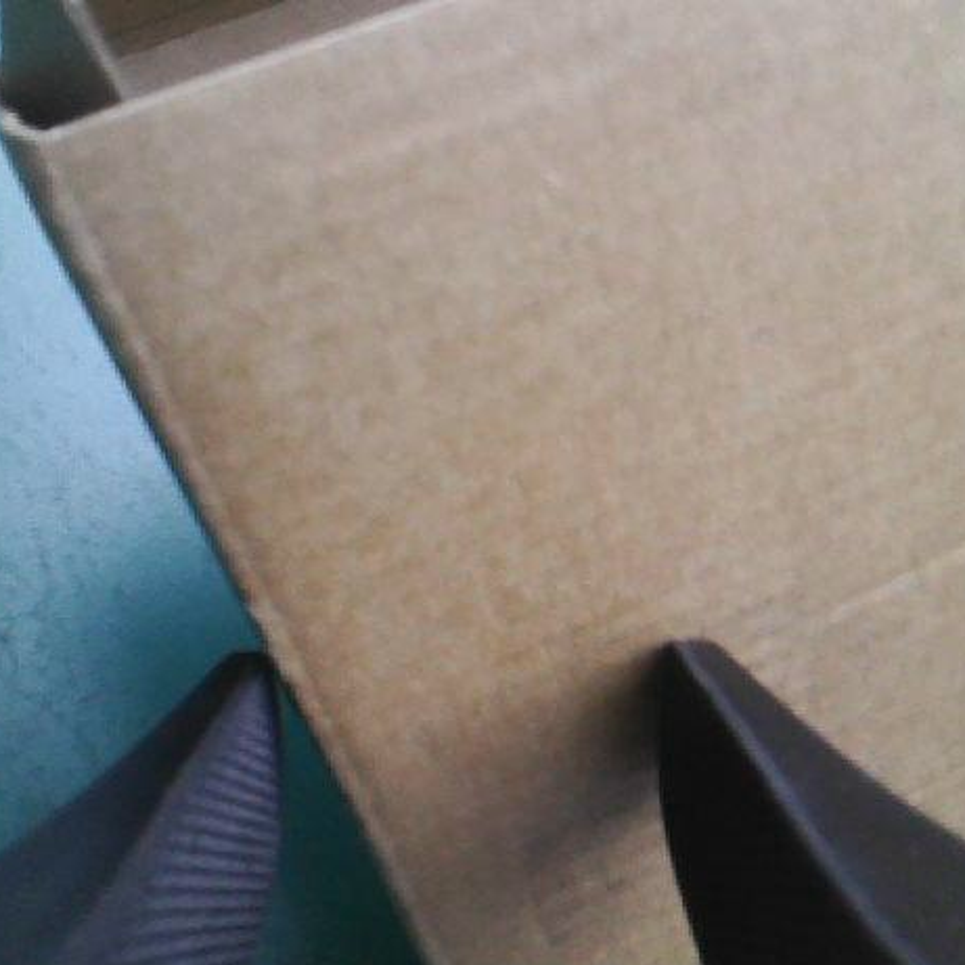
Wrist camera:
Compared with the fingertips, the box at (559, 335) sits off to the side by 0.8 centimeters to the right.
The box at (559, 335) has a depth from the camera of 10.0 centimeters.
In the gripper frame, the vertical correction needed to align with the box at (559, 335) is 4.7 centimeters up.
